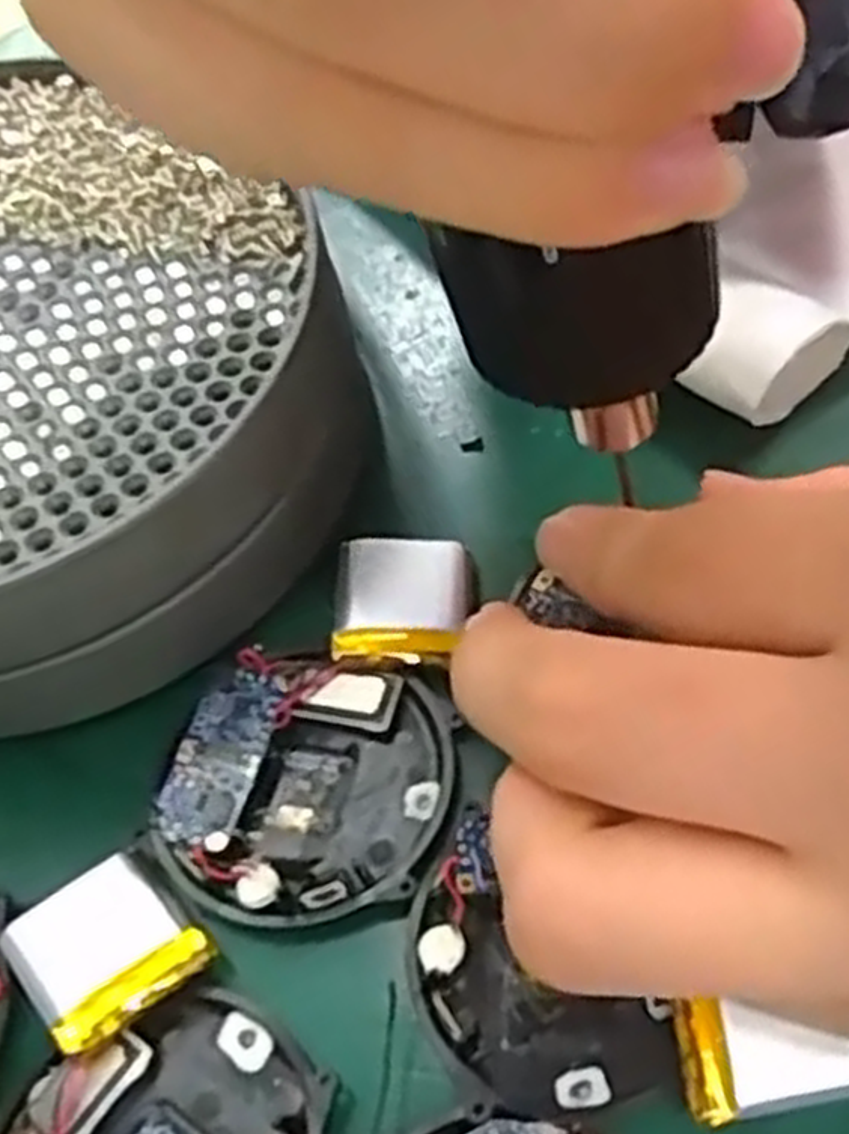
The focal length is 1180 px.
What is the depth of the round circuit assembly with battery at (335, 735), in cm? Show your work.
Edges: (345, 543), (342, 919)
Real size: about 5.7 cm
Size in pixels = sqrt((345 - 342)^2 + (919 - 543)^2) = 376 px
Distance = focal length * real size / size in pixels = 1180 * 5.7 / 376 = 17.9 cm
